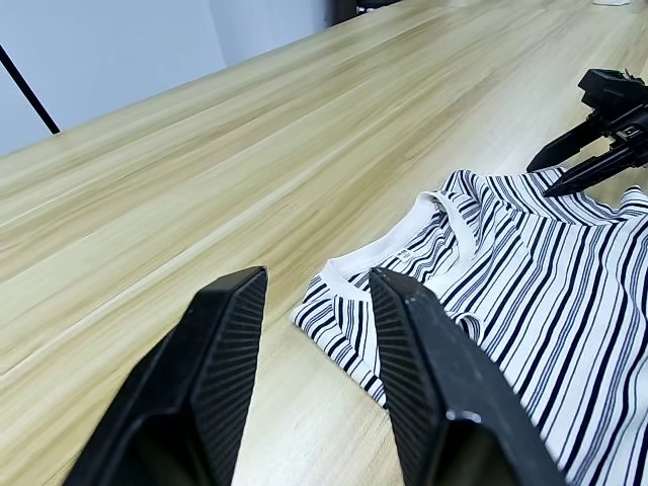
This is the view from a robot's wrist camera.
- What's the distance from my viewpoint to the spot at (397,292)?
1) 0.04 m 2) 0.07 m
- 2
- What's the distance from my viewpoint to the spot at (554,96)?
1) 1.04 m 2) 0.52 m
- 2
- What's the distance from my viewpoint to the spot at (403,145)?
1) 0.21 m 2) 0.46 m
- 2
- What's the distance from my viewpoint to the spot at (242,256)?
1) 0.22 m 2) 0.33 m 3) 0.49 m
- 2
- What's the distance from my viewpoint to the spot at (325,61)?
1) 0.80 m 2) 1.71 m 3) 7.79 m 4) 3.65 m
- 1
- What's the distance from my viewpoint to the spot at (569,20)?
1) 1.96 m 2) 0.85 m 3) 1.29 m 4) 2.98 m
- 2
- Depth estimate for the spot at (429,269), please.
1) 0.14 m 2) 0.60 m 3) 0.07 m 4) 0.29 m
- 4
- From the spot at (569,20), how far is the spot at (429,269)?
1) 1.07 m 2) 3.40 m 3) 1.90 m 4) 6.07 m
- 1
